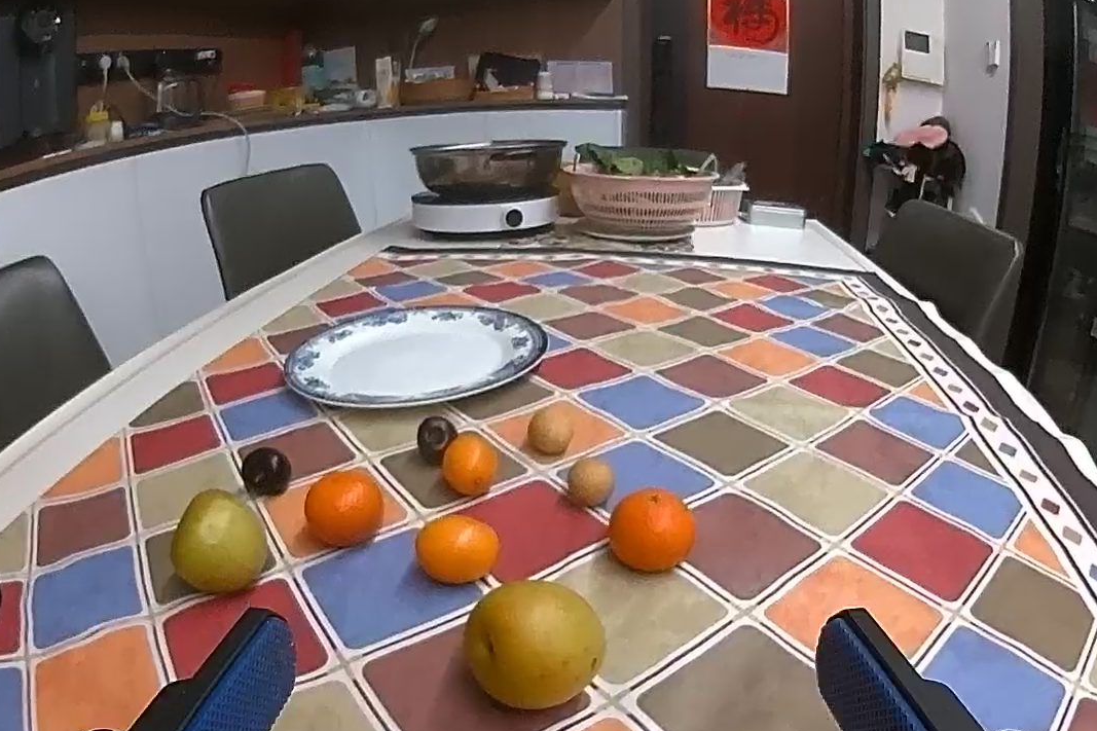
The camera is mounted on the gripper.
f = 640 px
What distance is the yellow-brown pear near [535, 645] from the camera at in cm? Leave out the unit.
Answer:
19.8
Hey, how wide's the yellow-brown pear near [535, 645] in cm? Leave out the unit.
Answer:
5.0
